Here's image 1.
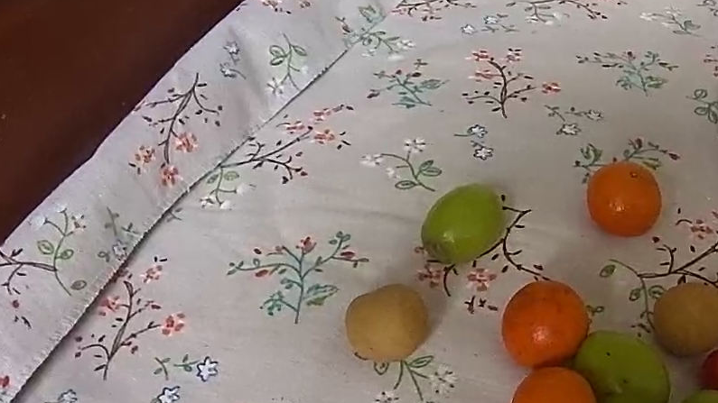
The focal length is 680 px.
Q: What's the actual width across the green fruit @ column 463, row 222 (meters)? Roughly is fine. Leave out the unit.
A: 0.04
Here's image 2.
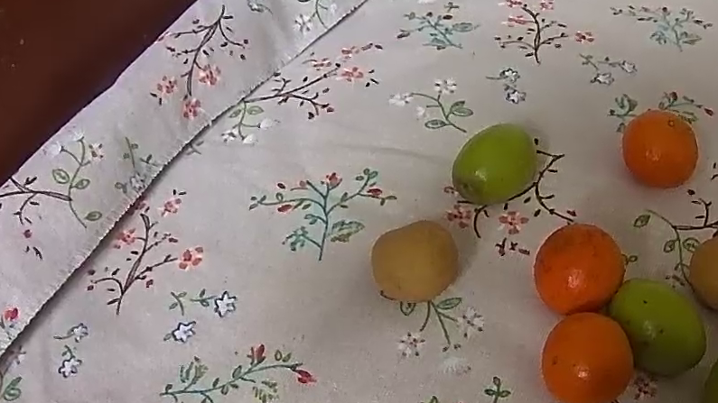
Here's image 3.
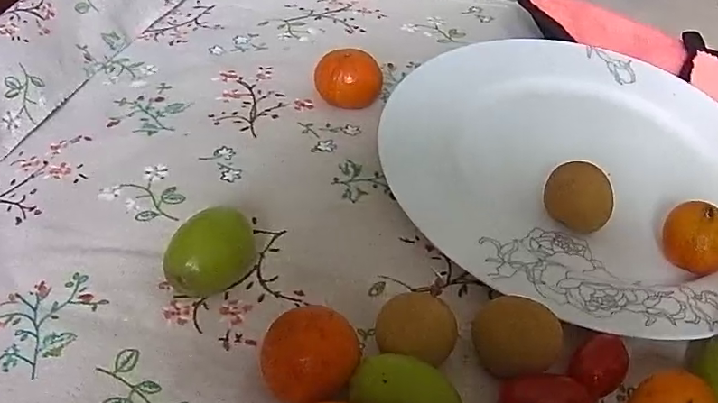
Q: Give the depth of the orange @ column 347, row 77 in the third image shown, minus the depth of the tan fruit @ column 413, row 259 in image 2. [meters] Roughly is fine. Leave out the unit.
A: 0.09
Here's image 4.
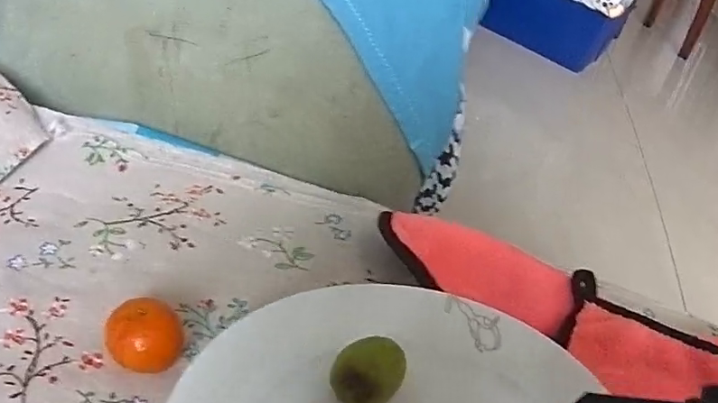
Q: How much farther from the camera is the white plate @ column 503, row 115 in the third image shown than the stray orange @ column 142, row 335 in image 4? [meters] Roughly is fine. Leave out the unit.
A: 0.05
